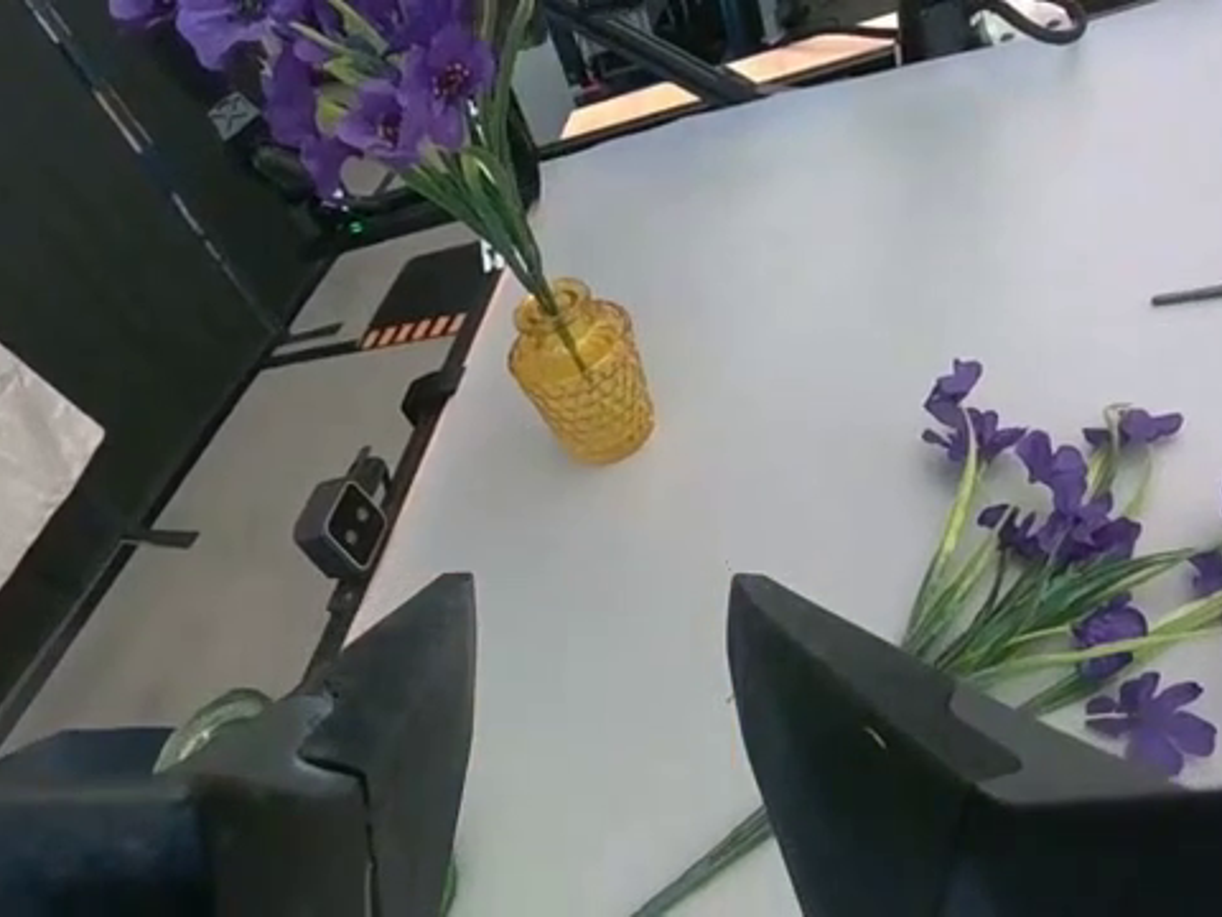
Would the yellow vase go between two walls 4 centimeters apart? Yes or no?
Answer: no
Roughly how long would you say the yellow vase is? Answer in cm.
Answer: 10.0 centimeters
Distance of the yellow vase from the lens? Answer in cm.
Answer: 46.9 centimeters
